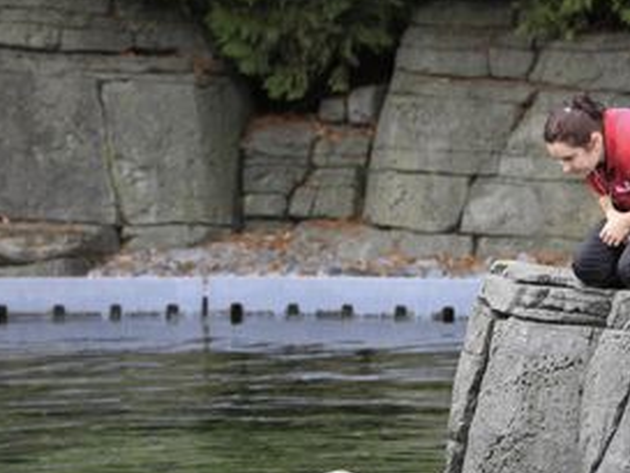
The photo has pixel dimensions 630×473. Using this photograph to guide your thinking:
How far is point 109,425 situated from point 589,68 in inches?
318

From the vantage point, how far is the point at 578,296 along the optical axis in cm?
1078

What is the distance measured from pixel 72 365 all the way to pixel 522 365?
6917 millimetres

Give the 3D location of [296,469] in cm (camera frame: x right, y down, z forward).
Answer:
(-9, 120, 1275)

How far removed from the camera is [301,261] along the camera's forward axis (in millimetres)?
21273

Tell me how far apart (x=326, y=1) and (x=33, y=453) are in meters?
9.72

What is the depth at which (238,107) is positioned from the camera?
75.3ft

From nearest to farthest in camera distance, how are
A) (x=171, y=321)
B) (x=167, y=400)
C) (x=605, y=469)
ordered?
(x=605, y=469) < (x=167, y=400) < (x=171, y=321)

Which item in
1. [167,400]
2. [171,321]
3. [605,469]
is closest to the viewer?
[605,469]

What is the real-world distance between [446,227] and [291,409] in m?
6.77

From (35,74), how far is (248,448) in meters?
9.29

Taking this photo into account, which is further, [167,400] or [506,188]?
[506,188]

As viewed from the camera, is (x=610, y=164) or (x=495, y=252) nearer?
(x=610, y=164)

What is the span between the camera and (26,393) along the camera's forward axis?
15949 millimetres

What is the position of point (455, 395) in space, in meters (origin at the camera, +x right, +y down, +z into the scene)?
(0.64, 0.72, 11.22)

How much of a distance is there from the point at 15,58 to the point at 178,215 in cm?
205

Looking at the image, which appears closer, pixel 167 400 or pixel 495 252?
pixel 167 400

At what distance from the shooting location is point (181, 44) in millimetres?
22853

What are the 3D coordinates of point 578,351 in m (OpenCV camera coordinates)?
(1.15, 0.50, 10.78)

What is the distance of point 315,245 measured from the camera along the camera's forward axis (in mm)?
21723

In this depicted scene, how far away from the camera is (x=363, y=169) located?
22.6 meters

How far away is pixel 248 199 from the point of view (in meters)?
22.7

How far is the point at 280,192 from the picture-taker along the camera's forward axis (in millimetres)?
22689
